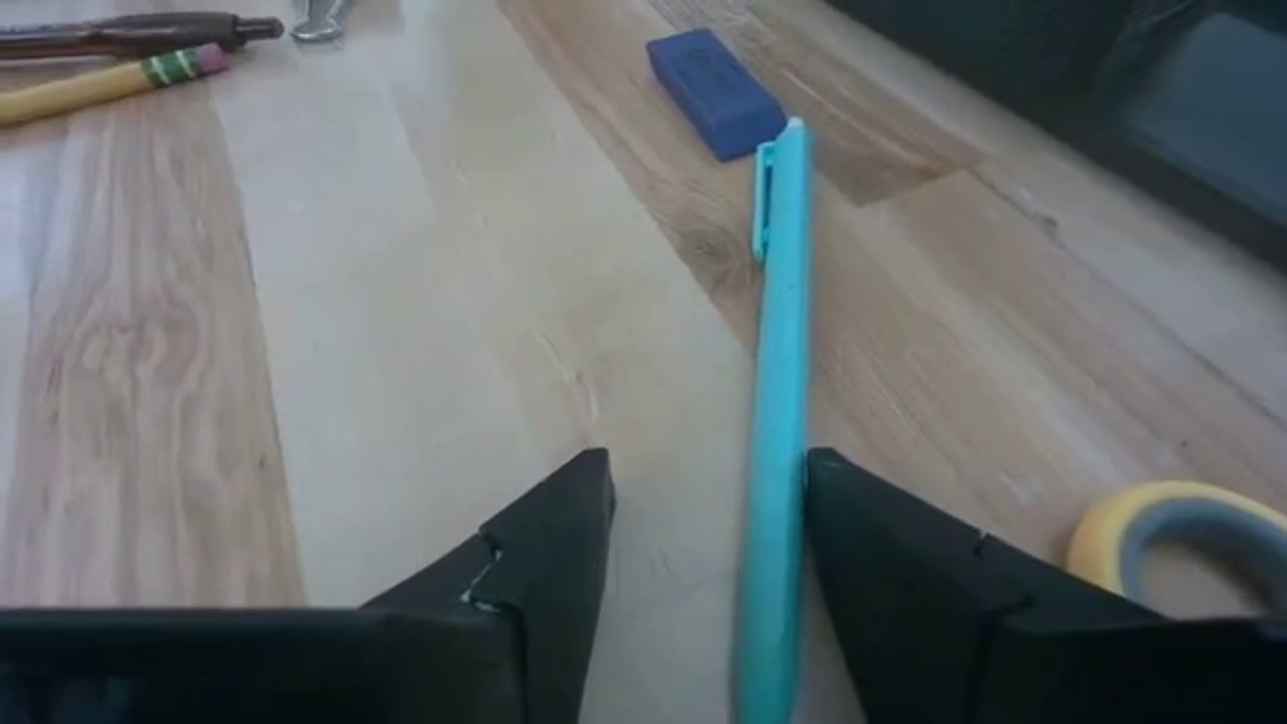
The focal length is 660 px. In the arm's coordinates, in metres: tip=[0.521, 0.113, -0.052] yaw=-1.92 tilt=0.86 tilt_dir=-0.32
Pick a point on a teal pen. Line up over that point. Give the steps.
Teal pen: at (775, 383)
Where the gripper would land: (707, 475)
Gap right in the picture: about 0.006 m
Gap up in the picture: about -0.004 m
Picture right, in the arm's axes = (cos(yaw), sin(yaw)) = (cos(-1.92), sin(-1.92)) = (-0.342, -0.940)
Picture up, in the arm's axes = (-sin(yaw), cos(yaw)) = (0.940, -0.342)
Move = gap right * picture right + gap up * picture up = 0.006 * (-0.342, -0.940) + (-0.004) * (0.940, -0.342) = (-0.006, -0.004) m
New position = tip + move = (0.521, 0.113) + (-0.006, -0.004) = (0.515, 0.109) m
Distance to move = sqrt((-0.006)^2 + (-0.004)^2) = 0.007 m
Already lined up (within 0.02 m)? 0.007 < 0.02, so yes
